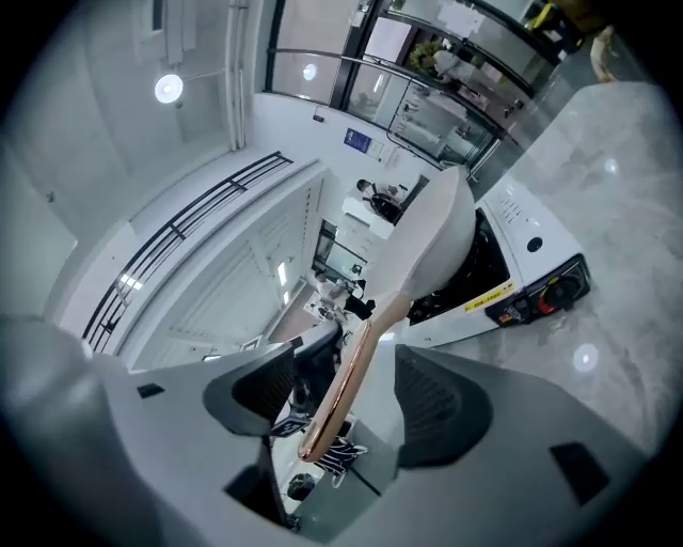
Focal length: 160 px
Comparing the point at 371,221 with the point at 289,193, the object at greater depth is the point at 371,221.
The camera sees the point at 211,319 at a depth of 8 ft.
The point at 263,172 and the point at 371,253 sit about 9 ft from each other.
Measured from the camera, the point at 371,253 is 11 ft away.
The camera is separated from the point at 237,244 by 6 ft.
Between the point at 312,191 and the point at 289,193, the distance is 4 ft.
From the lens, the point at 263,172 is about 8 ft away.
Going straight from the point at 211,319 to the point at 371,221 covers 11 ft.
